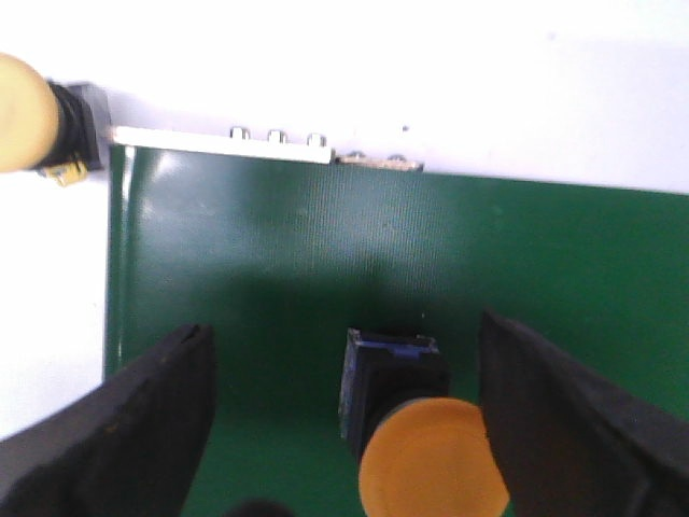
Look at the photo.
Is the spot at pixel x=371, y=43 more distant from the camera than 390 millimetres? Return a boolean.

False

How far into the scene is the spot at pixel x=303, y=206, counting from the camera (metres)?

It's 0.191 metres away.

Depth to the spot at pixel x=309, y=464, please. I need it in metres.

The camera is 0.200 metres from the spot at pixel x=309, y=464.

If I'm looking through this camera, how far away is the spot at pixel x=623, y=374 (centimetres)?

That's 21.0 centimetres.

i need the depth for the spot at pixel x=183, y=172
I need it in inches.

About 7.3 inches.

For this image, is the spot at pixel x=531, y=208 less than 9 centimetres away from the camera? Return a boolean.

False

